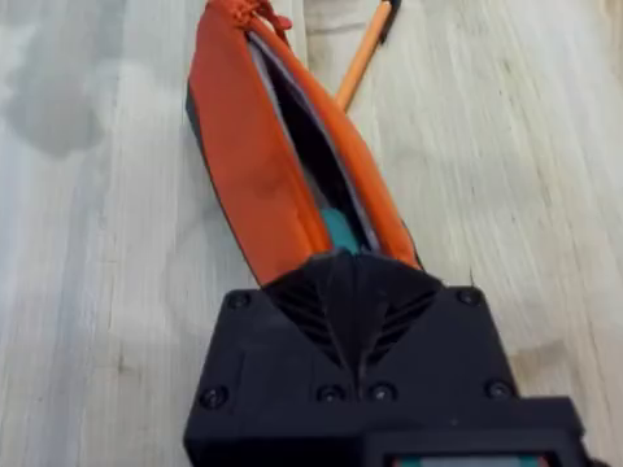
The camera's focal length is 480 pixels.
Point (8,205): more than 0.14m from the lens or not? yes
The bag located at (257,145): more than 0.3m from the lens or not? no
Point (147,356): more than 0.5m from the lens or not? no
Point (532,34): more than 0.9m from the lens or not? no
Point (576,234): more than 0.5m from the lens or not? no
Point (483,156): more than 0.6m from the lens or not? no
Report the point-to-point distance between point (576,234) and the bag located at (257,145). about 0.206m
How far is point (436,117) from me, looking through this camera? about 0.325m
